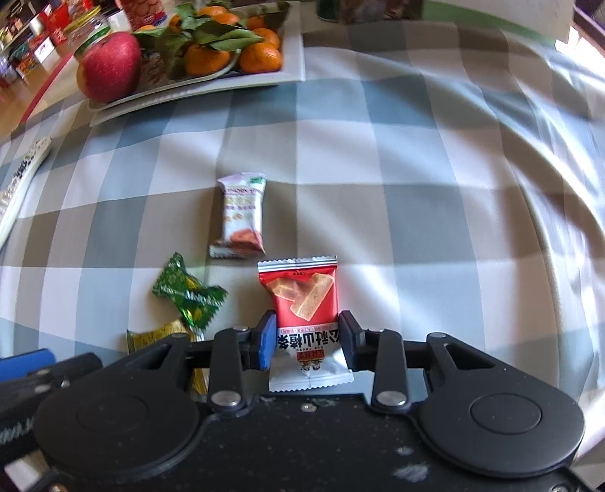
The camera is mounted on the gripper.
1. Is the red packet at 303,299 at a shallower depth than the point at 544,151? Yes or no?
yes
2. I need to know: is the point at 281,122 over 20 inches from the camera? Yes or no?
no
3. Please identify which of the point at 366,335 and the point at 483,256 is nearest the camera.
That's the point at 366,335.
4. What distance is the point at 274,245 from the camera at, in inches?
Maybe 7.3 inches.
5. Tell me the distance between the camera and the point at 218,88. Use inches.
Close to 8.6 inches.
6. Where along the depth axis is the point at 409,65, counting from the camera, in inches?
I'd estimate 9.4 inches.
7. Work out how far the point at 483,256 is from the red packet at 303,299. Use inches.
5.5 inches or so.
